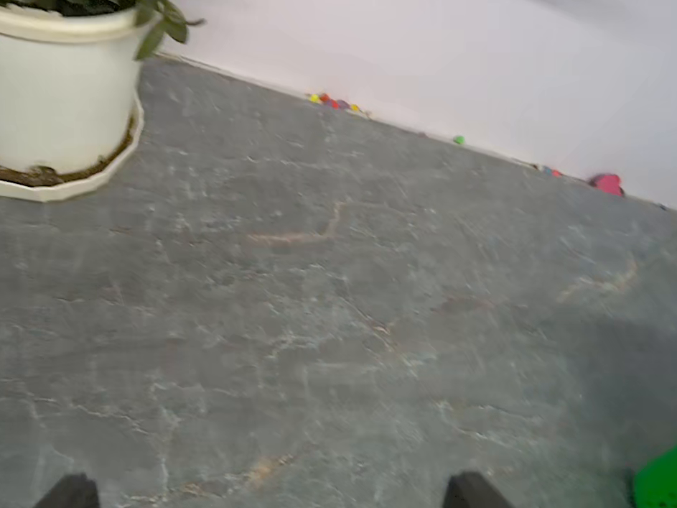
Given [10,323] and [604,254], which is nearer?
[10,323]

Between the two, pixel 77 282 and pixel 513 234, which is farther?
pixel 513 234

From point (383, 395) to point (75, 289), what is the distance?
0.775 feet

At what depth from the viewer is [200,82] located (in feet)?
1.526

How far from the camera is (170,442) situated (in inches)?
11.49

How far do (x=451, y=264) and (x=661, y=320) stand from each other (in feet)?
0.882

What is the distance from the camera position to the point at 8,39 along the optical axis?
233 millimetres

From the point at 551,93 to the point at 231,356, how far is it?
481 millimetres

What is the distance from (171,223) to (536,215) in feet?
1.402

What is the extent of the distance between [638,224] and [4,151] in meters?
0.729

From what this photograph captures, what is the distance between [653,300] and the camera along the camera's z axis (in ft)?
2.012

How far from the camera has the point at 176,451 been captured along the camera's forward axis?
291 millimetres

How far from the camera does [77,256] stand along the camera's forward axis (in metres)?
0.320

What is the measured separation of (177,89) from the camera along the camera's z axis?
1.464 ft

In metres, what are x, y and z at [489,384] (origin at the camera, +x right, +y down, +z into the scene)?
(0.121, 0.100, 0.436)

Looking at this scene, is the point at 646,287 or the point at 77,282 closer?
the point at 77,282

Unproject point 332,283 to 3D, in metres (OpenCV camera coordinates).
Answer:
(-0.008, 0.023, 0.414)

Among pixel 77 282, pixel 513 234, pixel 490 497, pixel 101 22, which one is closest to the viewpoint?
pixel 490 497

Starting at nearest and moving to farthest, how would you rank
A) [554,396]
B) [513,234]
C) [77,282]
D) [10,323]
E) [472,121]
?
[10,323], [77,282], [554,396], [513,234], [472,121]

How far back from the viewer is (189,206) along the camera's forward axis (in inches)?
15.20

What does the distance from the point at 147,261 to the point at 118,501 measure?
0.150 metres

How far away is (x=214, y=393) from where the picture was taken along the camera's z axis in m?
0.320

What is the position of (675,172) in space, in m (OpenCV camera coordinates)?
(0.450, -0.108, 0.740)
